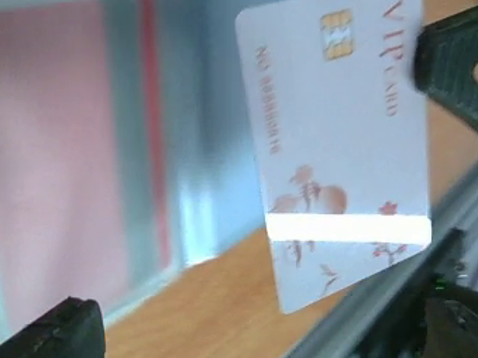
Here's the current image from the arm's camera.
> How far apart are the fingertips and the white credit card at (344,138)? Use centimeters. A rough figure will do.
6
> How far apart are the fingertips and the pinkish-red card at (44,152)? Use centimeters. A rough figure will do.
7
